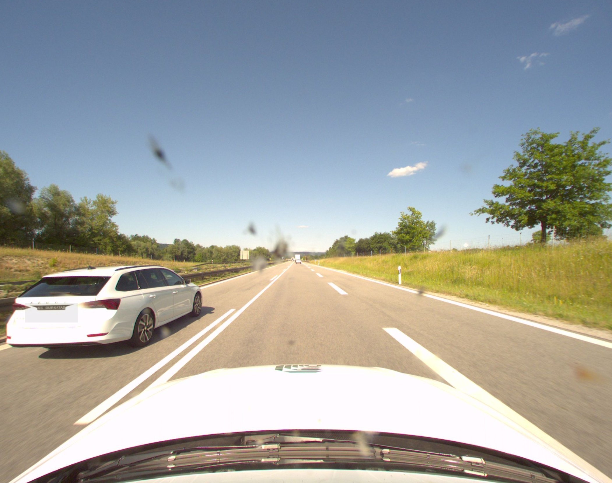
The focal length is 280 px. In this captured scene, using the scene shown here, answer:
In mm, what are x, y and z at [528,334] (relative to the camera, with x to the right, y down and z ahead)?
(4285, 1792, 5566)

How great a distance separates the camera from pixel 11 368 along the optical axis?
8.31ft

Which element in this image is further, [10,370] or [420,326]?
[420,326]

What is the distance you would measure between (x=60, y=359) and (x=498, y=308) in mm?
10105

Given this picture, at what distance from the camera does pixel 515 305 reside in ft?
29.0

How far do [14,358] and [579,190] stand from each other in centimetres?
2520

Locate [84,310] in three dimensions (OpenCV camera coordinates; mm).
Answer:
(-2920, 906, 3542)

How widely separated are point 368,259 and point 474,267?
2750cm

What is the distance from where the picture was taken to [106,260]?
37.8 m

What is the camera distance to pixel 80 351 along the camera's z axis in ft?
11.1

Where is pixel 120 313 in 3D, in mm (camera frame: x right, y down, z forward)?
(-2893, 1118, 4229)

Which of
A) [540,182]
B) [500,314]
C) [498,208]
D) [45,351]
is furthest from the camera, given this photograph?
[498,208]

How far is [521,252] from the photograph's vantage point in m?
17.7

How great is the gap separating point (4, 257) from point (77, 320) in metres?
34.2

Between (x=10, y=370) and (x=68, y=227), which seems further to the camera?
(x=68, y=227)

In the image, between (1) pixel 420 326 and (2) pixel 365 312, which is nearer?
(1) pixel 420 326

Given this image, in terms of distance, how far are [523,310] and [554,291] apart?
438 centimetres

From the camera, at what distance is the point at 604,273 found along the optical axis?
419 inches

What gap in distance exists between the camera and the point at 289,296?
11409 millimetres

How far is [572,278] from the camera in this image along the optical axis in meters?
11.5

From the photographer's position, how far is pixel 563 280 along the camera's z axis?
36.8 ft

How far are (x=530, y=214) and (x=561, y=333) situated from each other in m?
18.4

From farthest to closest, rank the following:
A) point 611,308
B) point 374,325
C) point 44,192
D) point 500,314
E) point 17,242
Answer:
point 44,192
point 17,242
point 611,308
point 500,314
point 374,325
